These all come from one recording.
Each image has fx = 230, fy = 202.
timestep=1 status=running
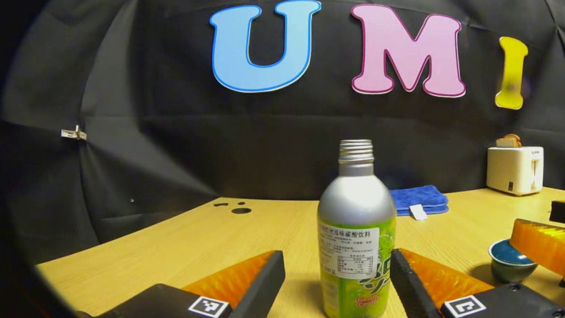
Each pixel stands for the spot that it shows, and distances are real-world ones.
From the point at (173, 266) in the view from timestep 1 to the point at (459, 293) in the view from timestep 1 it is 38.5cm.
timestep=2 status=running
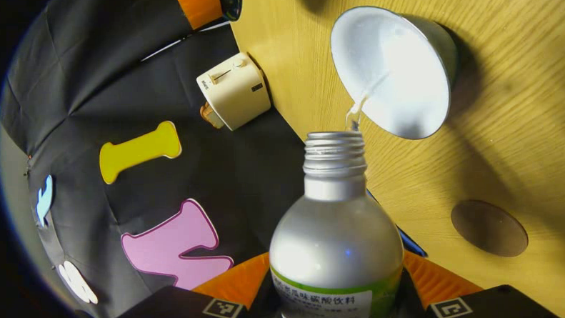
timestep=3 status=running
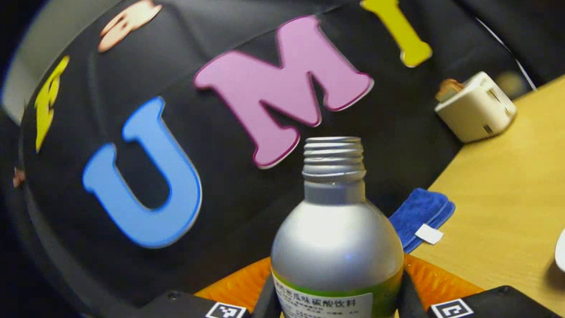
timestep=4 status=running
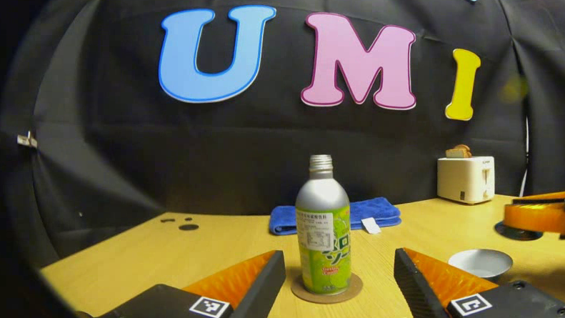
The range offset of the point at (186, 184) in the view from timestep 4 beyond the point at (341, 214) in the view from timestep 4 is 38.7cm.
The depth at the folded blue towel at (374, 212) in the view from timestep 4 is 56.2cm.
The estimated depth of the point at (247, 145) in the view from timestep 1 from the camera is 67.8cm.
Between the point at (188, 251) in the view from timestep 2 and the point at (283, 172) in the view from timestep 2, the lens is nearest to the point at (188, 251) in the view from timestep 2.
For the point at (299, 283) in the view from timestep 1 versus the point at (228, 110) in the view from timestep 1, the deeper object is the point at (228, 110) in the view from timestep 1.
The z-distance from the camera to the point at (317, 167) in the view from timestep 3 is 9.7cm.
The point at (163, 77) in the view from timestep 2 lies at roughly 81.3cm from the camera.
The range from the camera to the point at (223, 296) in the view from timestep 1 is 9.0cm.
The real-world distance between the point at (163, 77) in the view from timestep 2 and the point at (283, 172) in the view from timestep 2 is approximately 68.8cm.
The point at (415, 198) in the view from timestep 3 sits 52.1cm from the camera.
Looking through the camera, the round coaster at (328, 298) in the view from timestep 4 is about 24.6cm away.
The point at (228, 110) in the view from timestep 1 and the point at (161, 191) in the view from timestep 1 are 38.9cm apart.
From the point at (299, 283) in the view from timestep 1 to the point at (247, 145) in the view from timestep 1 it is 48.5cm.
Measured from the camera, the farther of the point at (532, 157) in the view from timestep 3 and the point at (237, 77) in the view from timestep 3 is the point at (237, 77) in the view from timestep 3.
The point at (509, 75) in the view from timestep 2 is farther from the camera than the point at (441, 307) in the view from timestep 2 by 2.2cm.
